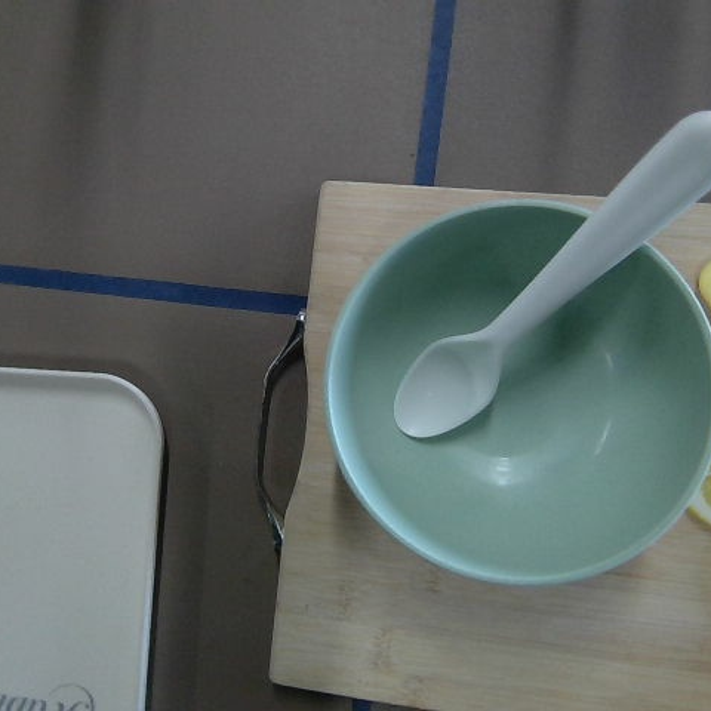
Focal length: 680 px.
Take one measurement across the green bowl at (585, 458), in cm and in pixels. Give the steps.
Actual span ≈ 13.5 cm
Edge pixels: (349, 296), (694, 490)
Span in the image = sqrt((694 - 349)^2 + (490 - 296)^2) = 396 px
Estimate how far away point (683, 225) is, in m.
0.305
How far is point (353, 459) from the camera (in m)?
0.254
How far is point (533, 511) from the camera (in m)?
0.271
